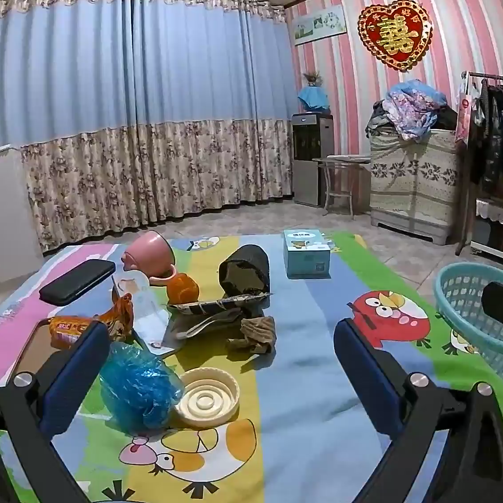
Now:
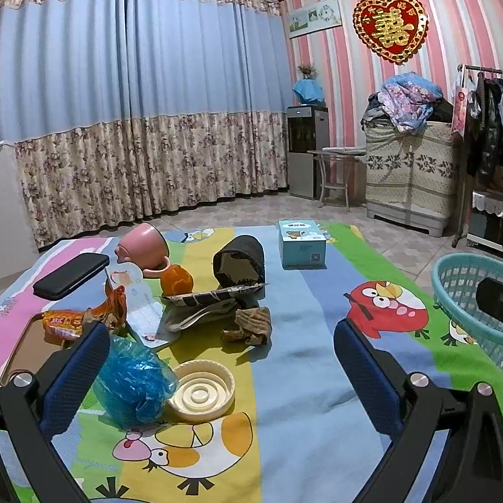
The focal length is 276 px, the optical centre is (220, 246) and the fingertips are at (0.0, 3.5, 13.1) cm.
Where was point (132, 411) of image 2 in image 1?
[140, 416]
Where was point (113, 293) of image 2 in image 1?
[120, 301]
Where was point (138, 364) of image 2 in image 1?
[146, 372]
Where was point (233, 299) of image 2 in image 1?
[238, 308]
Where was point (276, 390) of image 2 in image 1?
[280, 397]
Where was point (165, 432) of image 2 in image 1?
[171, 437]
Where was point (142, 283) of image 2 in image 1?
[148, 290]
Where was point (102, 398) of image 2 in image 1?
[110, 404]
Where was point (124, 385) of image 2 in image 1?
[132, 391]
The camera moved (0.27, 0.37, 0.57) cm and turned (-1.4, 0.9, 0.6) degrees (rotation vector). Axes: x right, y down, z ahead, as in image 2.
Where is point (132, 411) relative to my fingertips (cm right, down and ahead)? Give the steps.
In image 1: (140, 416)
Lens distortion: too large to triangulate
Estimated depth: about 16.9 cm
Right of the camera: about -6.4 cm
Down from the camera: about 12.2 cm
Offset = (right, down, depth) - fingertips = (-6.4, 12.2, 16.9) - (0.0, 3.5, 13.1) = (-6.4, 8.7, 3.8) cm
If I closed now, would that point be between the fingertips? no
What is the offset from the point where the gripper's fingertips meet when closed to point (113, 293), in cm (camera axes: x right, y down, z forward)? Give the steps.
In image 1: (120, 301)
Lens distortion: small
Corrected for the turn = (120, 301) rotated by (1.4, -0.9, -0.6) degrees = (116, 295)
Shift in x = 116 - 113 = 3 px, too small to triangulate
Estimated depth: about 31.4 cm
Right of the camera: about -13.0 cm
Down from the camera: about 5.8 cm
Offset = (right, down, depth) - fingertips = (-13.0, 5.8, 31.4) - (0.0, 3.5, 13.1) = (-13.0, 2.3, 18.3) cm
If I closed now, would that point be between the fingertips? no
